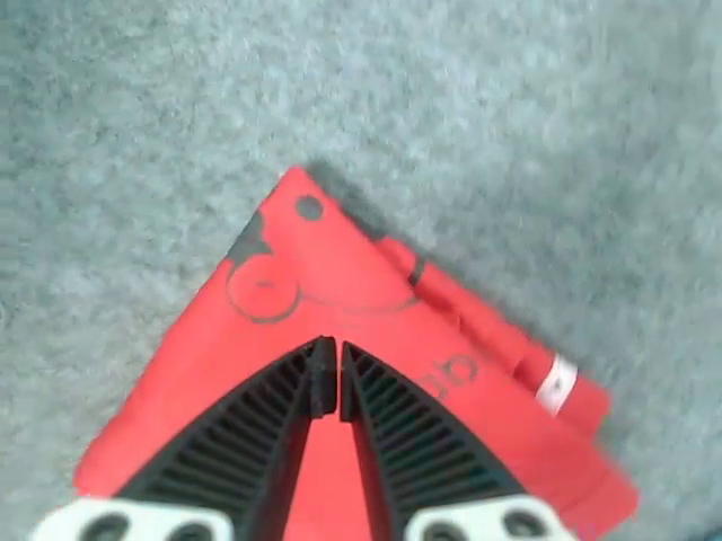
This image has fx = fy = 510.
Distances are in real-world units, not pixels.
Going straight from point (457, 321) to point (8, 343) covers 17.3 centimeters.
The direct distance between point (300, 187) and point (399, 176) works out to 3.9 centimeters.
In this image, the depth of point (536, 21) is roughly 18.7 centimeters.
